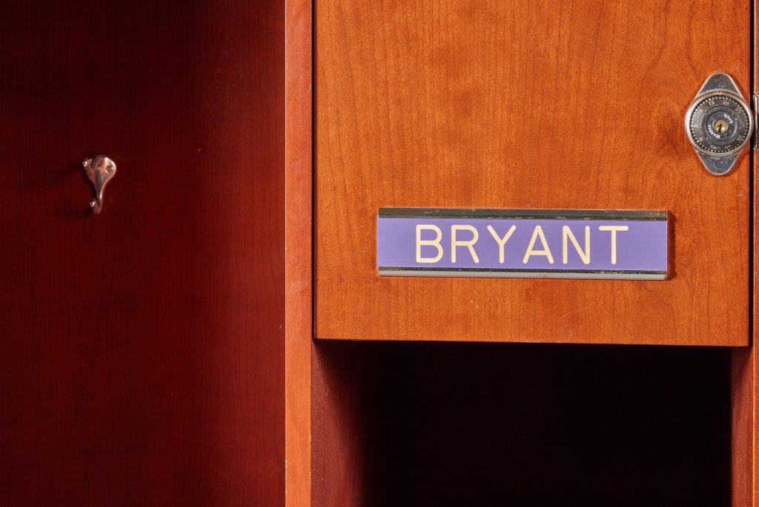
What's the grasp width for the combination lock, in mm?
approximately 48 millimeters
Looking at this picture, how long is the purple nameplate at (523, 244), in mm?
approximately 210 millimeters
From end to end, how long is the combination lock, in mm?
approximately 73 millimeters
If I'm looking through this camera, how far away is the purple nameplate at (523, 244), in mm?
approximately 719 millimeters
